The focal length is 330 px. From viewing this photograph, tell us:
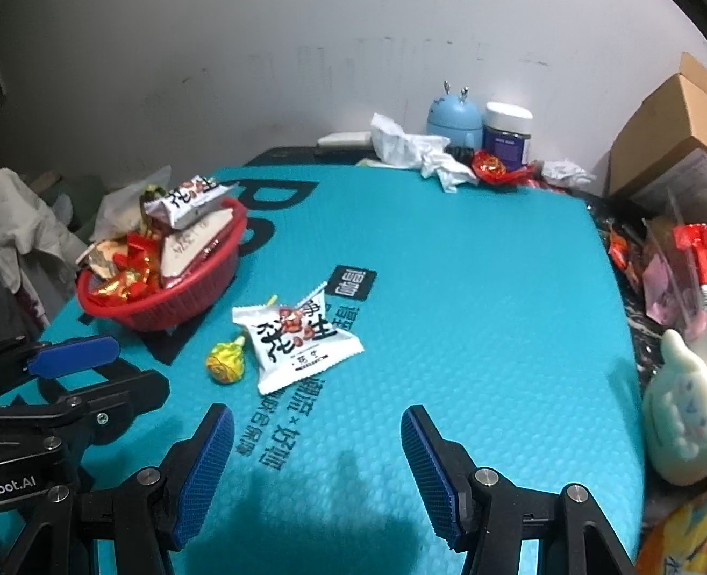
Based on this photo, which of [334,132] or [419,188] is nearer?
[419,188]

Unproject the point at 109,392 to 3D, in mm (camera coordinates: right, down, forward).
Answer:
(-97, 40, 101)

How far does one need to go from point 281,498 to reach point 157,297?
0.16m

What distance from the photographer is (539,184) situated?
0.41m

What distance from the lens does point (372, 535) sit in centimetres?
13.9

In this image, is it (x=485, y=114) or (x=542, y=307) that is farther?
(x=485, y=114)

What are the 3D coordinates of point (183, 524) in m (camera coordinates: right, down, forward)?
(-0.038, 0.054, 0.054)

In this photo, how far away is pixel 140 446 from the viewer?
0.588 feet

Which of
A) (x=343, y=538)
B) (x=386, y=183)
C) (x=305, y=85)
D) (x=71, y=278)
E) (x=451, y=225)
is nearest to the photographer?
(x=343, y=538)

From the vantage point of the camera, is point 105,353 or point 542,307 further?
point 542,307

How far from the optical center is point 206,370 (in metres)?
0.23

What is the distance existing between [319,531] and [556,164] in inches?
19.26

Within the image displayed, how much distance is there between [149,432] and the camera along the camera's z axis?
0.19 meters

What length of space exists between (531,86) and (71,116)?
1372 mm

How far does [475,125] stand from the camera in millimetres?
404

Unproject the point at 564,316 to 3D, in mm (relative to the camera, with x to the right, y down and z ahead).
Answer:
(174, 18, 230)

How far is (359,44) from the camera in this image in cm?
43.0

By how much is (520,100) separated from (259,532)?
57.9 centimetres

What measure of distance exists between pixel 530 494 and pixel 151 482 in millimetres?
100

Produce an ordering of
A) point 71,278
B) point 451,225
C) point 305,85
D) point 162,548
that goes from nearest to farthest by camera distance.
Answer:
point 162,548, point 451,225, point 305,85, point 71,278

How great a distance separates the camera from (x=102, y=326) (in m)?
0.27

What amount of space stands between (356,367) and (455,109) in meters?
0.38

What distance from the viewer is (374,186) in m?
0.41
